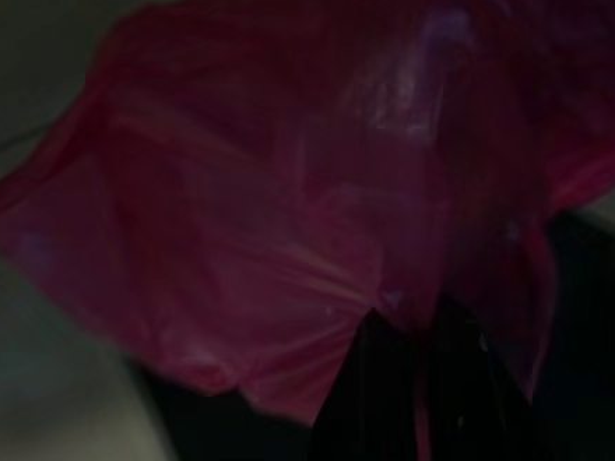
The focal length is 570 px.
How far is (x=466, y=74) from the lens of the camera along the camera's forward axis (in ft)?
0.34

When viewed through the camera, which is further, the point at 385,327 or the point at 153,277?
the point at 153,277

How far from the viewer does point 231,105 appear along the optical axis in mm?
116

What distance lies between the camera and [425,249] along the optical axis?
0.10m

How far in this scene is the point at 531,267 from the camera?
0.12 metres

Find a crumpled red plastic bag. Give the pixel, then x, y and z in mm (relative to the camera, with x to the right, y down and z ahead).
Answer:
(326,171), at (4, -11, 105)

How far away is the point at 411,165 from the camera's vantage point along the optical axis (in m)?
0.10

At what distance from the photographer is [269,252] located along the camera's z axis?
4.51 inches

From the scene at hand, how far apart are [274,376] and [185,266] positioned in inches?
1.23

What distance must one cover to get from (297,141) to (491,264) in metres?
0.04

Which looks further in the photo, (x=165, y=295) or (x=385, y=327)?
(x=165, y=295)

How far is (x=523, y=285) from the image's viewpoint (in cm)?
11.4

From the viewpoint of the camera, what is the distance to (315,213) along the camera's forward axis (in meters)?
0.10

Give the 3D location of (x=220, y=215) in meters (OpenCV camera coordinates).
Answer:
(-0.017, -0.003, 0.119)

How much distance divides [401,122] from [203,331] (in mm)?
65

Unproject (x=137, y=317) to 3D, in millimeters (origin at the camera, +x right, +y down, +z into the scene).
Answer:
(-38, 20, 134)
